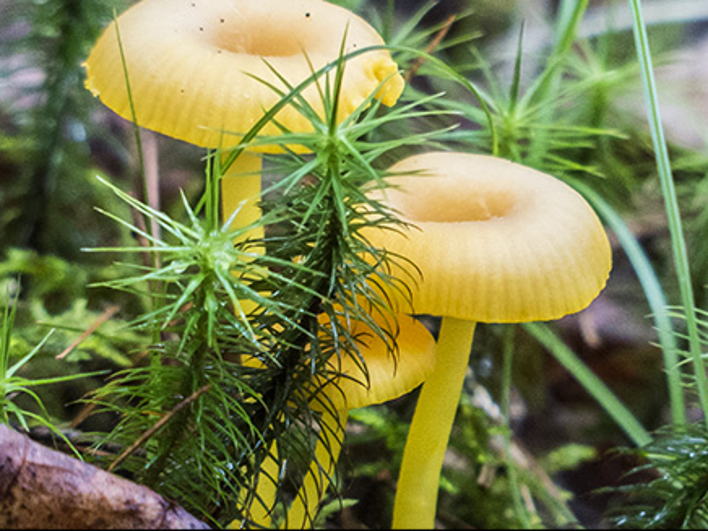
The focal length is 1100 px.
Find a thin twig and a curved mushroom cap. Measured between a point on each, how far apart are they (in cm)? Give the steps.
Thin twig: at (156, 427), depth ≈ 9.3 cm
Curved mushroom cap: at (228, 56), depth ≈ 10.1 cm
Offset in the image plane ≈ 3.3 cm
Depth offset = 10.1 - 9.3 = 0.8 cm
Straight-line distance = sqrt(offset in the image plane^2 + depth offset^2) = sqrt(3.3^2 + 0.8^2) = 3.4 cm
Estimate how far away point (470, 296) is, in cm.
9.6
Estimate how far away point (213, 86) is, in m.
0.099
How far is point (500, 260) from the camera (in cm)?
9.7
